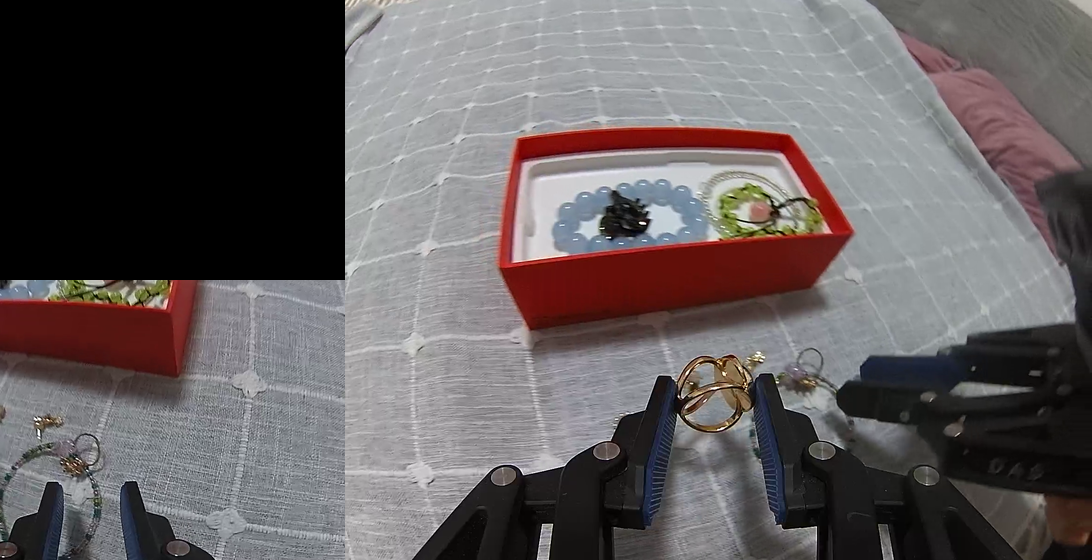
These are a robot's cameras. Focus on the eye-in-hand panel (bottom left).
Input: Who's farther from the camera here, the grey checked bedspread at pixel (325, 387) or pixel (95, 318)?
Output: Looks like the grey checked bedspread at pixel (325, 387).
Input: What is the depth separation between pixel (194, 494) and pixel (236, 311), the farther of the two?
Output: By about 3.9 cm.
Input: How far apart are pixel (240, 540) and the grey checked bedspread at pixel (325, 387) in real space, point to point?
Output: ~9.2 cm
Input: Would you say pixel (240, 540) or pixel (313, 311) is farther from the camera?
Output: Pixel (313, 311) is further.
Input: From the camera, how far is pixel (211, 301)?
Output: Somewhere near 18.0 cm.
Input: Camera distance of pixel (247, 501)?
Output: 13.5 cm.
